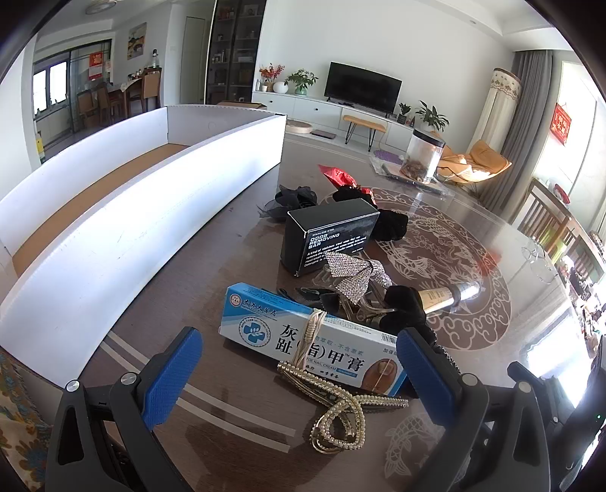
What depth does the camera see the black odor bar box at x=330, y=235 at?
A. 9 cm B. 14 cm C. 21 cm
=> C
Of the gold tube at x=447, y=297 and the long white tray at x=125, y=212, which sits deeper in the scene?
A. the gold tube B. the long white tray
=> A
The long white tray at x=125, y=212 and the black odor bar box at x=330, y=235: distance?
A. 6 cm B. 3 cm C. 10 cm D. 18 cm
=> D
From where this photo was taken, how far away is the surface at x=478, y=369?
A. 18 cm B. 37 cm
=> A
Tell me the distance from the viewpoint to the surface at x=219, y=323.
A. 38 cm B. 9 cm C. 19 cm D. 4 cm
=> C
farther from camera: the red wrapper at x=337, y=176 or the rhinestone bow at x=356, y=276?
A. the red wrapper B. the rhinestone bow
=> A
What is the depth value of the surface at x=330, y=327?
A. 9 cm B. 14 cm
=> B
